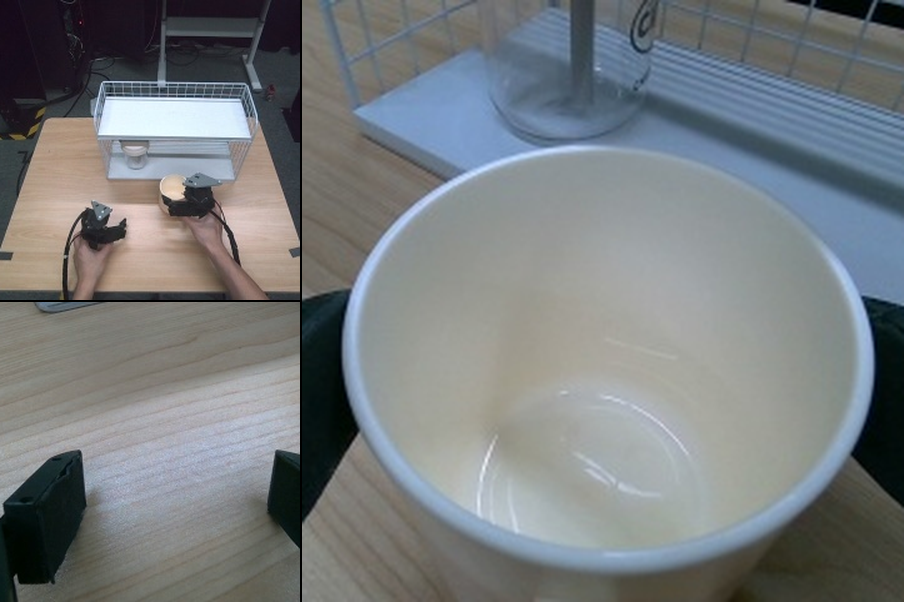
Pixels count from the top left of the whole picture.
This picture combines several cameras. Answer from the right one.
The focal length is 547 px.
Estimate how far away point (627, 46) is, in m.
0.207
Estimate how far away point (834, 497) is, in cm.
15.4
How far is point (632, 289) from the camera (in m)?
0.133
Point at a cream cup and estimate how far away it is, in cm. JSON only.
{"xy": [609, 377], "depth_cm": 15.2}
